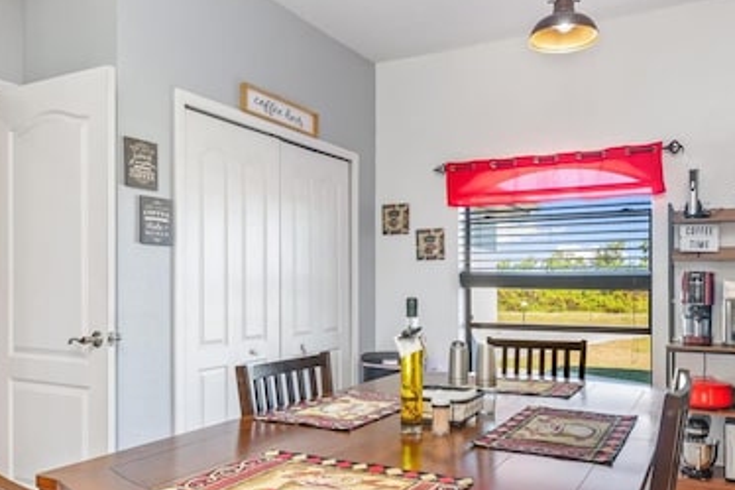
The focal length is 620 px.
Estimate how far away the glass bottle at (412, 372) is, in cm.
177.7
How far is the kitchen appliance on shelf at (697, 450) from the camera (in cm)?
340.8
